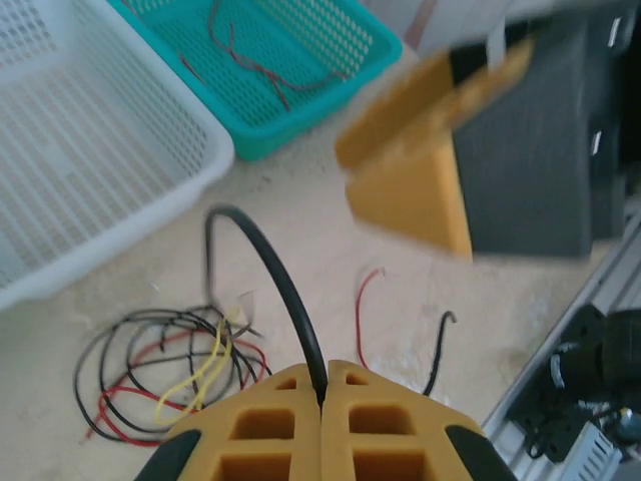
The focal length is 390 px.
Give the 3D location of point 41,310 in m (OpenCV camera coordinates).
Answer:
(-0.270, 0.071, 0.378)

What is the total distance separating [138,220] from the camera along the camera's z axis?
1.079 feet

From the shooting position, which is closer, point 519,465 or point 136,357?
point 136,357

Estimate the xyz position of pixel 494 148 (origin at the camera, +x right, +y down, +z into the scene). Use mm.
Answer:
(44, -22, 96)

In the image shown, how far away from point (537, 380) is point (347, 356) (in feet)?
0.736

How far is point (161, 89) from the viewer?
412 millimetres

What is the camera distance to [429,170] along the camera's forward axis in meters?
0.100

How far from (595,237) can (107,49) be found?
0.511m

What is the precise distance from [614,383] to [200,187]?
0.422 m

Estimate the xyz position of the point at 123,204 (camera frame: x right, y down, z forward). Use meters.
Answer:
(-0.215, -0.037, 0.433)

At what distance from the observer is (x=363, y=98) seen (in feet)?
1.912

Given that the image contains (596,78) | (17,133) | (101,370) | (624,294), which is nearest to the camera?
(596,78)

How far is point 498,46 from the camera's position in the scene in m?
0.158

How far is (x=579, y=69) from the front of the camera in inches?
3.49

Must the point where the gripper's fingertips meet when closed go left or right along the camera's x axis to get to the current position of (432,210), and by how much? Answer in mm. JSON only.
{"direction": "right", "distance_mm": 31}

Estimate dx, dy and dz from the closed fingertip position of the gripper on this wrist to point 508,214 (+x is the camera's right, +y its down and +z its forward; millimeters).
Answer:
(50, -40, 10)

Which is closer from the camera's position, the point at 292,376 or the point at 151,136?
the point at 292,376

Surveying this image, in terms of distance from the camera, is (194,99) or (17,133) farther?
(17,133)

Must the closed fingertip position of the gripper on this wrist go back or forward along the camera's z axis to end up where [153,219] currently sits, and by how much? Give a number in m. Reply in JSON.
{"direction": "forward", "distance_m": 0.243}

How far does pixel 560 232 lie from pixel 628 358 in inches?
13.54

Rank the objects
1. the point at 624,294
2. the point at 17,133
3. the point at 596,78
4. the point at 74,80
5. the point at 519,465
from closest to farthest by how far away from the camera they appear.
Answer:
the point at 596,78 < the point at 519,465 < the point at 17,133 < the point at 74,80 < the point at 624,294

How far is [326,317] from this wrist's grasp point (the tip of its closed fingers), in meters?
0.344

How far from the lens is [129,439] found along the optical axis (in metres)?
0.346

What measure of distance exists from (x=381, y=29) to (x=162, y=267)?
1.291 feet

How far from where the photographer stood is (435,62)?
0.536 feet

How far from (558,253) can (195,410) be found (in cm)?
35.6

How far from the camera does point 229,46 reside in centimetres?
56.7
